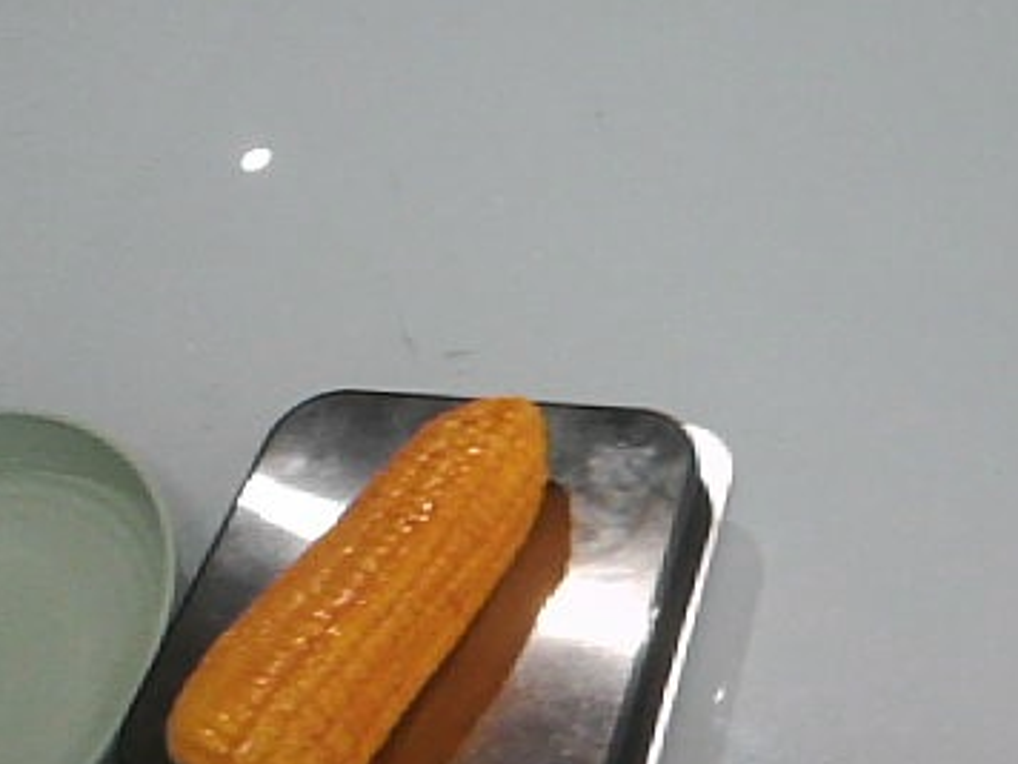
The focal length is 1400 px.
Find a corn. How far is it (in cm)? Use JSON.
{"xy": [295, 696], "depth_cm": 32.5}
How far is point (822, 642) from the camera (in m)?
0.40
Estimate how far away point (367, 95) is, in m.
0.61
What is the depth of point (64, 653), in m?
0.44
